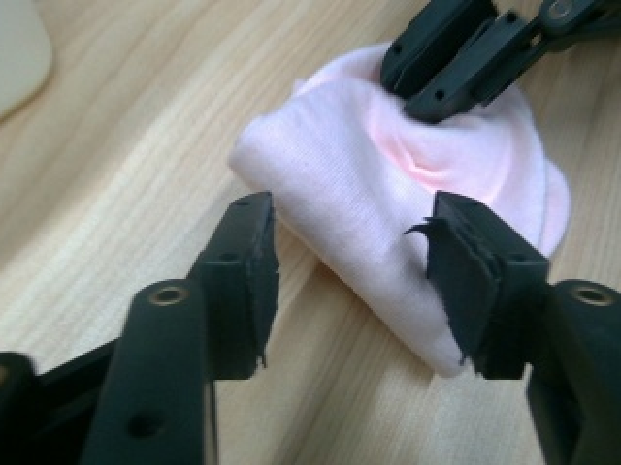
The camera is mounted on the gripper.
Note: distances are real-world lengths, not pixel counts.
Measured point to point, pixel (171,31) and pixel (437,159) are 12.2 cm apart.
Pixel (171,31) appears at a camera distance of 17.3 cm.
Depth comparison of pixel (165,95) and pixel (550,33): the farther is pixel (165,95).
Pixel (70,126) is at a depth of 14.7 cm.
